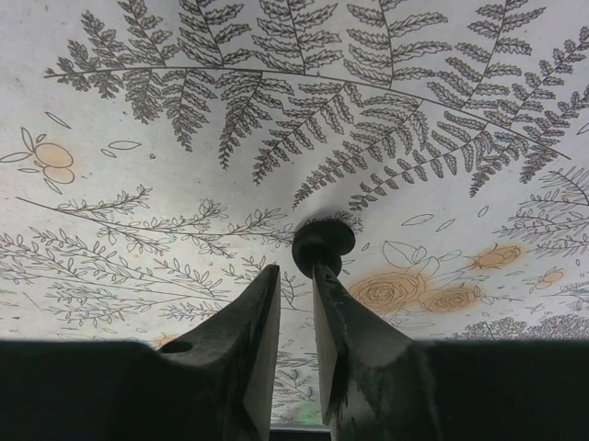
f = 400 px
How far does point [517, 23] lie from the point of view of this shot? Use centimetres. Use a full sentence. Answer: From the lens, point [517, 23] is about 10.1 centimetres away.
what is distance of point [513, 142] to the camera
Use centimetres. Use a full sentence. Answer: The distance from the camera to point [513, 142] is 13.1 centimetres.
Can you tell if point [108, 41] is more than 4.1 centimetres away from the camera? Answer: Yep
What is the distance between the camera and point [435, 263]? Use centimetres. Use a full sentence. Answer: Along the camera's viewing axis, point [435, 263] is 18.2 centimetres out.
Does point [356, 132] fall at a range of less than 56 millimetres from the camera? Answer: Nope
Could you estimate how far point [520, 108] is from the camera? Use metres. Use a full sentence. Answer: Point [520, 108] has a depth from the camera of 0.121 metres.
